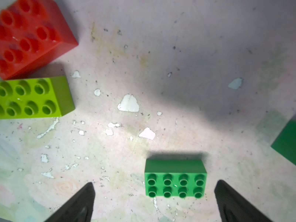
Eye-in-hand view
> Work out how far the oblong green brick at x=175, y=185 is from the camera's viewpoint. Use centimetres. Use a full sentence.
The oblong green brick at x=175, y=185 is at a depth of 13 centimetres.
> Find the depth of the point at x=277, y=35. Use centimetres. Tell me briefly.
The point at x=277, y=35 is at a depth of 10 centimetres.
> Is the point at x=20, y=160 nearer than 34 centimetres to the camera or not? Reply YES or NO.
YES
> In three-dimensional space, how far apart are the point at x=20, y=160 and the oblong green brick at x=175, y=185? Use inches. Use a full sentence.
The direct distance between the point at x=20, y=160 and the oblong green brick at x=175, y=185 works out to 7 inches.
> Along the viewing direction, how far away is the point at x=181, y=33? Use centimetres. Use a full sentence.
The camera sees the point at x=181, y=33 at a depth of 10 centimetres.
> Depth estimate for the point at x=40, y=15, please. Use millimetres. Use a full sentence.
The distance from the camera to the point at x=40, y=15 is 92 millimetres.
